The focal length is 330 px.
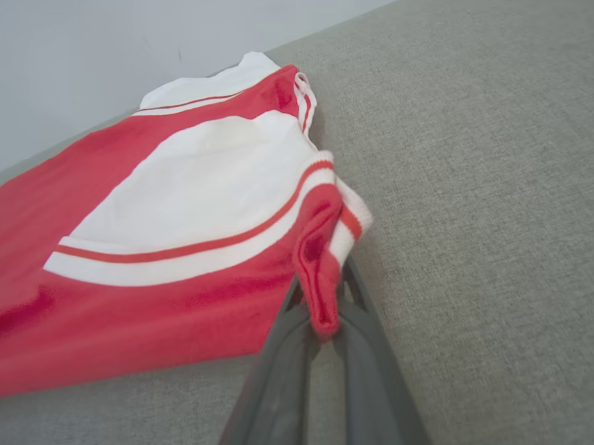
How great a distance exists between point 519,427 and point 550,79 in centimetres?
17.6

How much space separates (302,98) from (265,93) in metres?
0.03

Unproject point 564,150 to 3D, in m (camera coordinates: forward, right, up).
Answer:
(0.132, 0.118, 0.033)

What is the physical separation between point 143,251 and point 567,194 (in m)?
0.20

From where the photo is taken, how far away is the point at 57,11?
49.8cm

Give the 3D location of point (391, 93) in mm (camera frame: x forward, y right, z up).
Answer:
(204, 59, 80)

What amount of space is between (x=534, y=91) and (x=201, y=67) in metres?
0.50

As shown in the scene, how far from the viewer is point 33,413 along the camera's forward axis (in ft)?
0.51

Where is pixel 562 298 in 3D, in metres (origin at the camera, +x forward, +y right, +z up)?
(0.097, 0.091, -0.025)

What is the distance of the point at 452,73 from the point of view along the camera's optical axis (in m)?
0.20

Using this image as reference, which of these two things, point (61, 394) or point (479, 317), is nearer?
point (479, 317)

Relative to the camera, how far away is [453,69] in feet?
0.66

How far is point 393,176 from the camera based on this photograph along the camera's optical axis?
0.515ft

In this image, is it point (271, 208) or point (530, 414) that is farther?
point (271, 208)

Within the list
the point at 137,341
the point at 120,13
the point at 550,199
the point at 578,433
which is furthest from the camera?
the point at 120,13

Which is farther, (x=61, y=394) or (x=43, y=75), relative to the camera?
(x=43, y=75)

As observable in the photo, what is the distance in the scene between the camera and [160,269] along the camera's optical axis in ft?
0.54

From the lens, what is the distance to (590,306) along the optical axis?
0.304ft

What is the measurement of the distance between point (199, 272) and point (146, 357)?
43 mm

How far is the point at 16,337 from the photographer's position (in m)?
0.17

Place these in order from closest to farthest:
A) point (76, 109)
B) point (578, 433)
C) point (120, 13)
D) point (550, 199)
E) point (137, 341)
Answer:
point (578, 433), point (550, 199), point (137, 341), point (120, 13), point (76, 109)

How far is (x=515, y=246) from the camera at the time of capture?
114 mm

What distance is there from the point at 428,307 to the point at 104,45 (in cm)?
60.1
